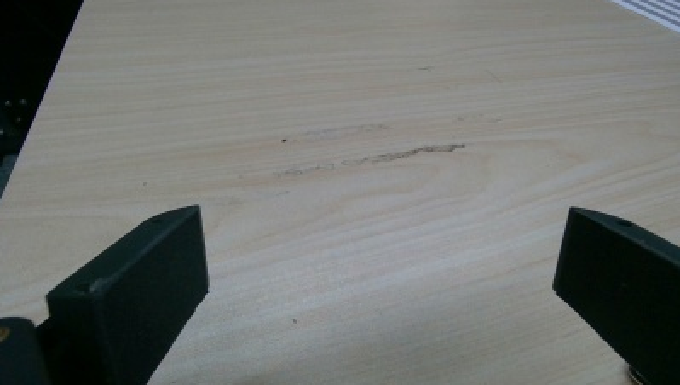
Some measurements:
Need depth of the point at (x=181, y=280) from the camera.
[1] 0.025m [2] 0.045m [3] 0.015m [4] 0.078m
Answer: 4
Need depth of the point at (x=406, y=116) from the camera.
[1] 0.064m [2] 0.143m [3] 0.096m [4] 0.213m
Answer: 4
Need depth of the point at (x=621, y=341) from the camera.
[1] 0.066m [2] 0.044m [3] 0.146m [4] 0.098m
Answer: 1
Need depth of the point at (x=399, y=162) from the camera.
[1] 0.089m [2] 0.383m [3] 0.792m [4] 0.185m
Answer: 4
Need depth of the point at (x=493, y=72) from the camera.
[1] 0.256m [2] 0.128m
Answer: 1
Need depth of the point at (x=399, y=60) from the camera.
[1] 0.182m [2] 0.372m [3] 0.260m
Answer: 3
